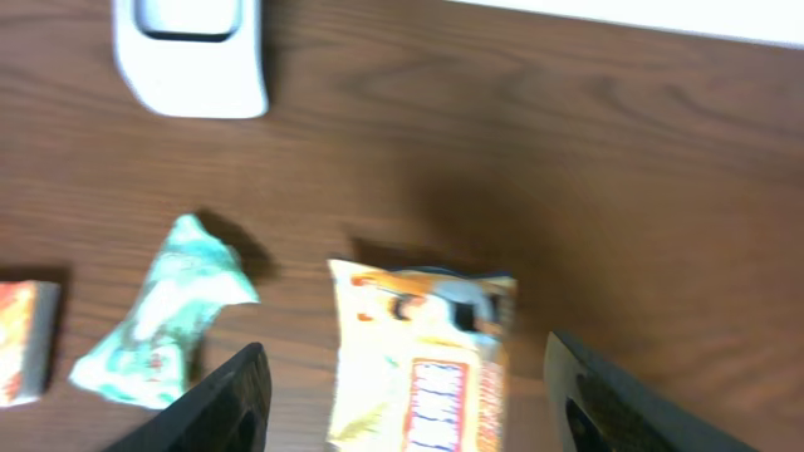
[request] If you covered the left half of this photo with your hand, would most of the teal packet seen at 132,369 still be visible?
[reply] No
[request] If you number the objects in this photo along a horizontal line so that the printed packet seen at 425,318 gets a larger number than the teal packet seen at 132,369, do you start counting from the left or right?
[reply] Left
